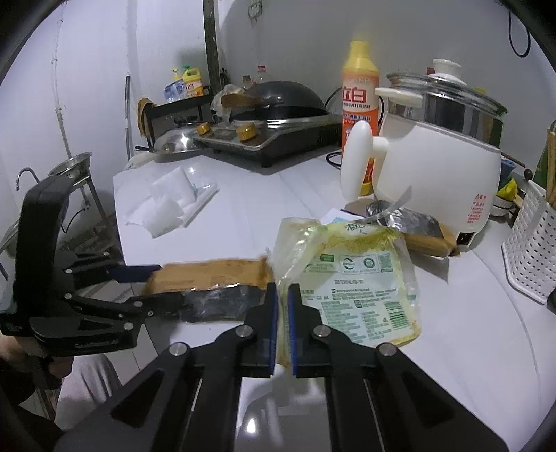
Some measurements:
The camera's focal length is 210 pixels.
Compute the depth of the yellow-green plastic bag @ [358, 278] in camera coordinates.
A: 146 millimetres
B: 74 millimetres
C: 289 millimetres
A
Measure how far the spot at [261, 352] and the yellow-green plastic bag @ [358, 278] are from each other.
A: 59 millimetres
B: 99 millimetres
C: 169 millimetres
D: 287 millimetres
B
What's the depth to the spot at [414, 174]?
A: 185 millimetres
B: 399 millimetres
A
